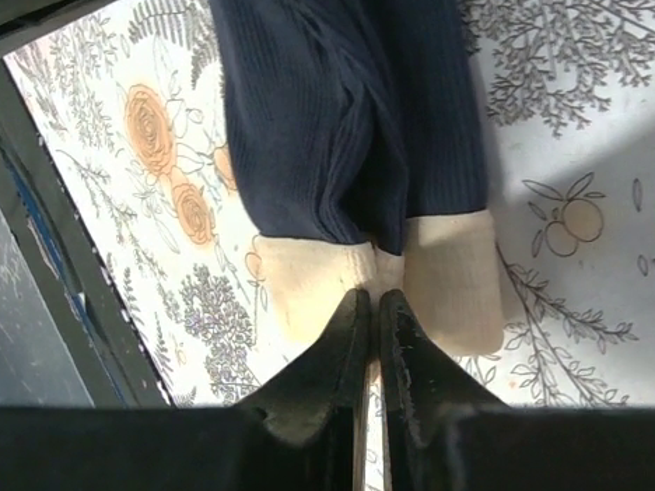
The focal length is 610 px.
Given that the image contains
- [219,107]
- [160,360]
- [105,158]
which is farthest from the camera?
[160,360]

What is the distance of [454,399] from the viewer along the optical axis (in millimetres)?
80

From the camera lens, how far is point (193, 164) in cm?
24.7

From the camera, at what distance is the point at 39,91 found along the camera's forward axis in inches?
13.42

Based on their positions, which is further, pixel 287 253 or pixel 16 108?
pixel 16 108

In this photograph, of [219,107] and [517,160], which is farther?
[219,107]

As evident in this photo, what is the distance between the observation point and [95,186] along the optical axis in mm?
326

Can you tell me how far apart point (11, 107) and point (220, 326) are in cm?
21.4

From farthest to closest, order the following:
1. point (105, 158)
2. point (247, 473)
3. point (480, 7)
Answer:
point (105, 158), point (480, 7), point (247, 473)

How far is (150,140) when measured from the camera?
0.267 metres

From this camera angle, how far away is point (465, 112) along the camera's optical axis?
139mm

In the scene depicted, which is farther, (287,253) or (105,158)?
(105,158)

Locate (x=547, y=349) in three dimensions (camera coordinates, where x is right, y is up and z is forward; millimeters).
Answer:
(56, -26, 150)

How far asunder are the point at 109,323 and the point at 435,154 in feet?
0.946

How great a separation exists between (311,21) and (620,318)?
3.87 inches

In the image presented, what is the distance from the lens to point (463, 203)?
0.143 meters

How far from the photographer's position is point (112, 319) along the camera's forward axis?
37.1cm

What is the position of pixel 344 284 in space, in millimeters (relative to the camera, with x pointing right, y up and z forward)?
(5, -10, 154)

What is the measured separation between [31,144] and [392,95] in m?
0.309

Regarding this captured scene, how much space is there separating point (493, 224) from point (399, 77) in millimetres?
42

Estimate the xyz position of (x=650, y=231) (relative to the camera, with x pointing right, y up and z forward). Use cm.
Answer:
(6.8, 0.3, 12.2)

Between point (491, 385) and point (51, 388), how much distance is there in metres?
0.450

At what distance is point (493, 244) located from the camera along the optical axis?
0.147 meters
